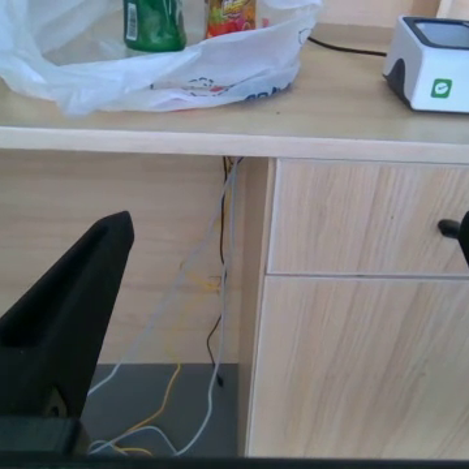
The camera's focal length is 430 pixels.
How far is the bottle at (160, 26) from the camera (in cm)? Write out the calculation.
Actual size ≈ 6.2 cm
Opposite edges: (125, 26), (184, 26)
Size in pixels = 184 − 125 = 59 px
Depth = focal length × actual size / size in pixels = 430 × 6.2 / 59 = 45.2 cm
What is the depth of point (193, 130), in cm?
34.5
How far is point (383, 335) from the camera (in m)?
0.532
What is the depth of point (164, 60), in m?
0.328
